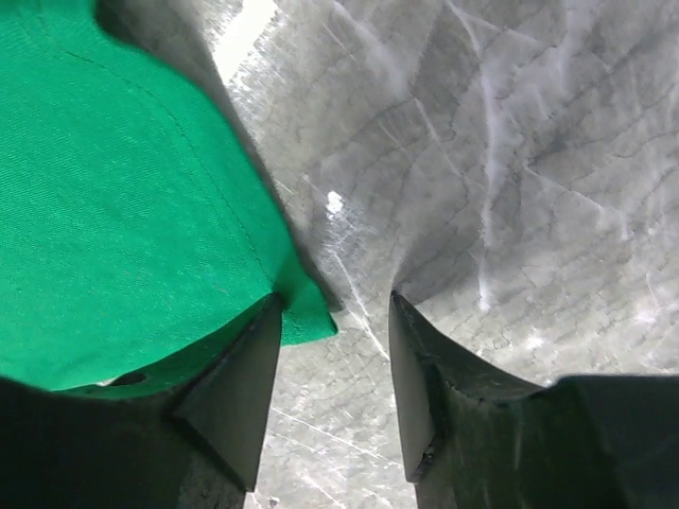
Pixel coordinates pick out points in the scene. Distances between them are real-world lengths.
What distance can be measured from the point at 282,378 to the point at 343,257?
8.2 cm

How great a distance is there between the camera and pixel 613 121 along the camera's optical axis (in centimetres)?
10.0

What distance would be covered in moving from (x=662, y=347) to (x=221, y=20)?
17.6 centimetres

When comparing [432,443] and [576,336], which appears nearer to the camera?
[432,443]

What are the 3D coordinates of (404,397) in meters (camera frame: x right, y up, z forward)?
(0.014, -0.036, 0.103)

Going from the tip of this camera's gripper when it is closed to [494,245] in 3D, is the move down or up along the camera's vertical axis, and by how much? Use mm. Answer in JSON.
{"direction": "up", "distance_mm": 21}

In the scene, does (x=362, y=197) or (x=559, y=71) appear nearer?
(x=559, y=71)

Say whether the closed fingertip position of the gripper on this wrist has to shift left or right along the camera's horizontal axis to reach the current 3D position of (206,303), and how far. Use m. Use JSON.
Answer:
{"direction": "left", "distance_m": 0.049}

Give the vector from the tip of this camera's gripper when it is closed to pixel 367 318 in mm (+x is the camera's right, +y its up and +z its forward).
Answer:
(13, -6, 8)

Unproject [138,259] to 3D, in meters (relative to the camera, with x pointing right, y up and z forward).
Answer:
(-0.075, -0.002, 0.149)

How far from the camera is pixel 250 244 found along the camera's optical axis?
137mm

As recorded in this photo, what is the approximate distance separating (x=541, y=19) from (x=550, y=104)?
0.02 metres

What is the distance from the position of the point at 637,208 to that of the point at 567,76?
1.78 inches

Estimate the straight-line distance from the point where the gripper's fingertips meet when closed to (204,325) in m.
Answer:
0.06

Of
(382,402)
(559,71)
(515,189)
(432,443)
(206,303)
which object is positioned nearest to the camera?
(432,443)

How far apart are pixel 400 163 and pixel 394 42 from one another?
31 mm

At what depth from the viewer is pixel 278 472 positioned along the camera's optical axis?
266 millimetres

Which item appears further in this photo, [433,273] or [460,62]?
[433,273]

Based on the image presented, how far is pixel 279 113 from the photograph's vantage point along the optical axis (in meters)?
0.11

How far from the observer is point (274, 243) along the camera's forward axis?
0.14 meters

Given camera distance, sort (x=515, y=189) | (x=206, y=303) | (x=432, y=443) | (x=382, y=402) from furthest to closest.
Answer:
(x=382, y=402)
(x=206, y=303)
(x=515, y=189)
(x=432, y=443)

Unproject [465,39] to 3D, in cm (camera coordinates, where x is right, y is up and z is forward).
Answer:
(2.6, 4.8, 9.2)

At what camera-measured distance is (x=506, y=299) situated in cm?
14.2

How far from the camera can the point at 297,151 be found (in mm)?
116

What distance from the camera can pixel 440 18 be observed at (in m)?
0.09

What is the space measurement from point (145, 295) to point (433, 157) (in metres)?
0.12

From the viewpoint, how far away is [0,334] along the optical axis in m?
0.20
